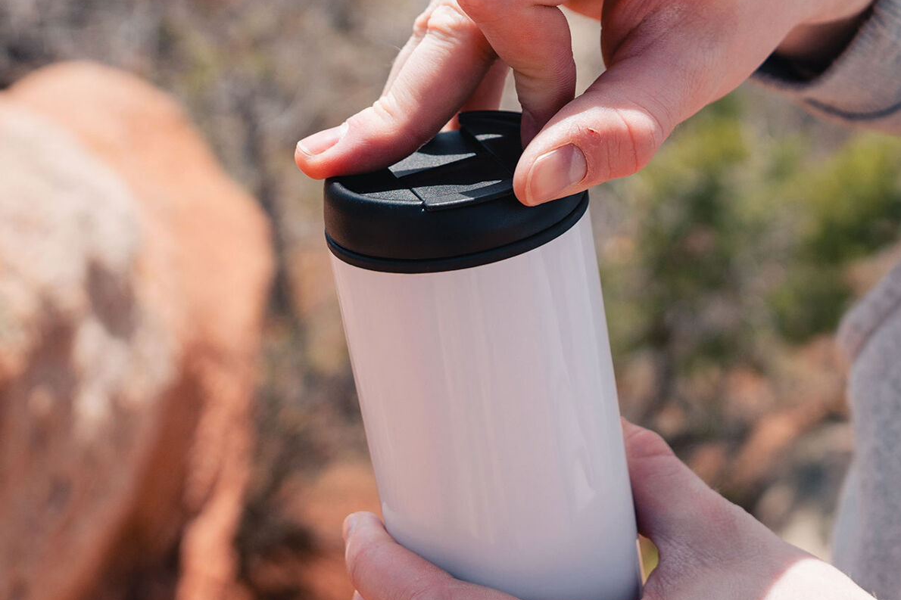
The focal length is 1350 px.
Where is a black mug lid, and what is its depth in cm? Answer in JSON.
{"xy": [443, 203], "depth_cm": 34.2}
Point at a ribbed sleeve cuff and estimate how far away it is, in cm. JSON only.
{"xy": [900, 4], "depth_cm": 45.7}
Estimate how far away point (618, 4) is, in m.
0.39
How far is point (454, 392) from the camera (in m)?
0.35
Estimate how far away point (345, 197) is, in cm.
35.2
